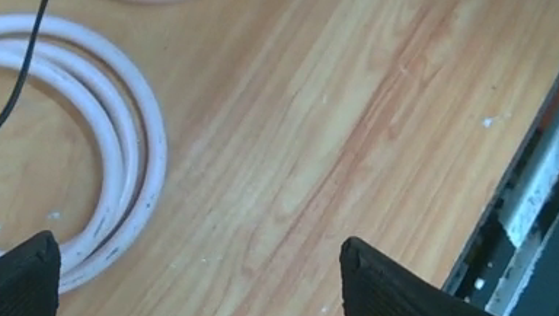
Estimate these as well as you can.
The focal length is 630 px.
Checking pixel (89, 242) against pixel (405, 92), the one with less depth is pixel (89, 242).
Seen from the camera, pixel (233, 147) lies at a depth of two hundred forty-seven millimetres.
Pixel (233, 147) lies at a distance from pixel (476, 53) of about one hundred twenty-one millimetres.
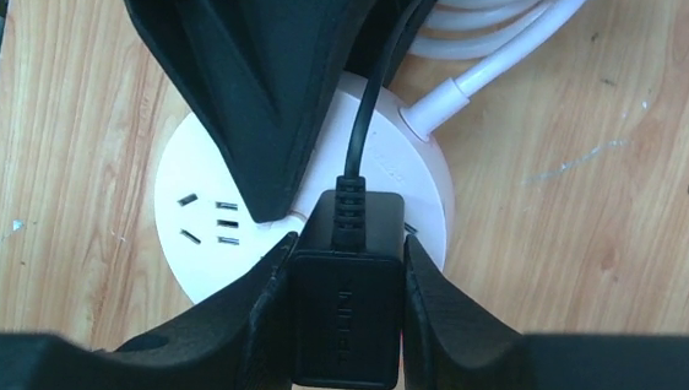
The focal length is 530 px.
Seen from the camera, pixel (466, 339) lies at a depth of seventy-seven millimetres.
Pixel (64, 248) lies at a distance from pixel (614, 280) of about two hundred twenty-nine millimetres.
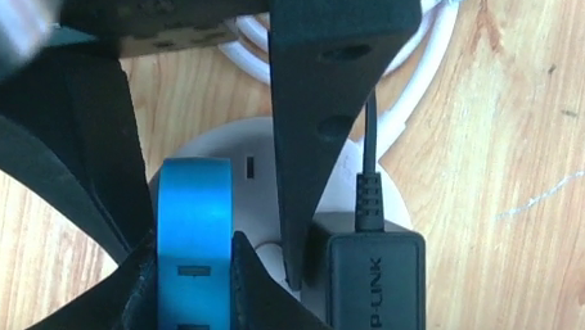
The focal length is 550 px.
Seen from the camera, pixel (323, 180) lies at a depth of one hundred thirty-four millimetres.
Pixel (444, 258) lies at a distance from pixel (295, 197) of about one hundred twelve millimetres.
